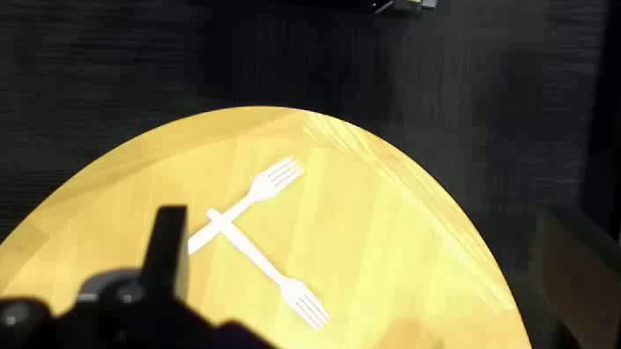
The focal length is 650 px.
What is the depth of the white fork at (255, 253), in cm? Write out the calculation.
Real size ≈ 16.6 cm
Edges: (210, 209), (325, 323)
Apparent size = sqrt((325 - 210)^2 + (323 - 209)^2) = 162 px
Depth = focal length * real size / apparent size = 650 * 16.6 / 162 = 66.6 cm
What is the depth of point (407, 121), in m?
1.230
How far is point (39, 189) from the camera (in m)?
1.175
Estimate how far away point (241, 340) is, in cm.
9.5
